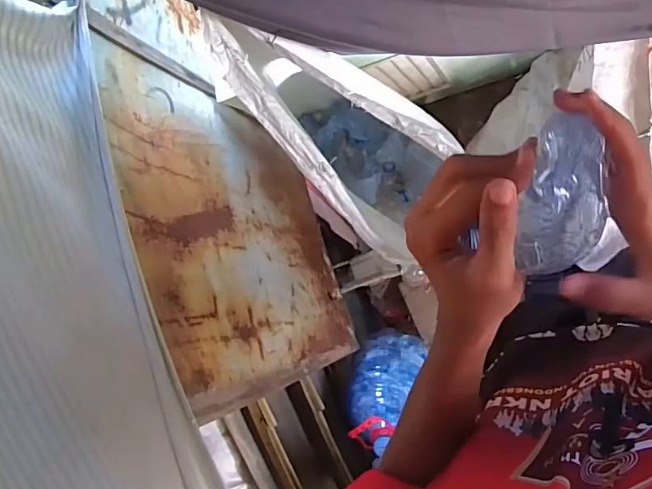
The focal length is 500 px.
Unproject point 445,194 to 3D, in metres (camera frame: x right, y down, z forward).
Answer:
(0.069, -0.029, 0.282)

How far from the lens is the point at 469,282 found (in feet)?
0.91

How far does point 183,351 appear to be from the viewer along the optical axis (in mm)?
776

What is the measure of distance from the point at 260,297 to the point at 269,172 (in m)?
0.38

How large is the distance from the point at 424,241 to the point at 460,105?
1312mm

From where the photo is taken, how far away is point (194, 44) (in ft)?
3.40

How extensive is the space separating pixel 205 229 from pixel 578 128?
0.80 metres

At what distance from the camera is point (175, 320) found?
0.79 m

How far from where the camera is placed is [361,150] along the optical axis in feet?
4.07

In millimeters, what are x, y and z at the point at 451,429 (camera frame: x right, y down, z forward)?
(85, 146, 366)

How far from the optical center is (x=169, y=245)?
0.82 m

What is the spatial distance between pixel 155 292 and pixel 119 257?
0.525ft

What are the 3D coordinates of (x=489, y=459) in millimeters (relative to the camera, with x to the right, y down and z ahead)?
(106, 168, 345)

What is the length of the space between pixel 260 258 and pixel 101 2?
60.8 cm

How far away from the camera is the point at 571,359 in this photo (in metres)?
0.45

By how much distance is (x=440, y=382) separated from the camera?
1.167 feet

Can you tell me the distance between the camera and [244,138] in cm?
118.0

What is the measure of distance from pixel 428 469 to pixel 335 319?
95.2 cm
